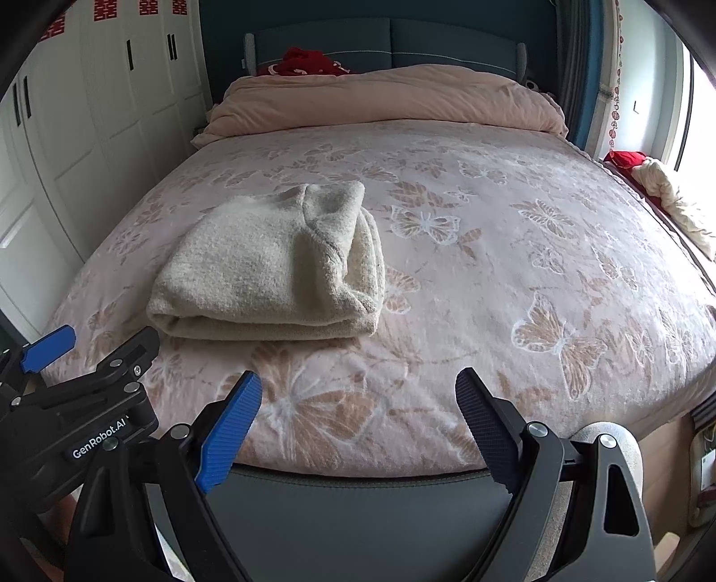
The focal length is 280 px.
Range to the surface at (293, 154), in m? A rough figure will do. Approximately 0.63 m.
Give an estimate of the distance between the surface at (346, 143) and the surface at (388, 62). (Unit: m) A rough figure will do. Approximately 1.17 m.
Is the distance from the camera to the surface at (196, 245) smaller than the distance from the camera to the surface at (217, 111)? Yes.
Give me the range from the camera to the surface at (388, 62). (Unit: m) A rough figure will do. Approximately 1.22 m.
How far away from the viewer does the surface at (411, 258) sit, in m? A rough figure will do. Approximately 0.35 m.
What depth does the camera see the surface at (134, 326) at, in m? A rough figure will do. Approximately 0.28 m.
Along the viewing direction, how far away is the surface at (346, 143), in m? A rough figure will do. Approximately 0.68 m.
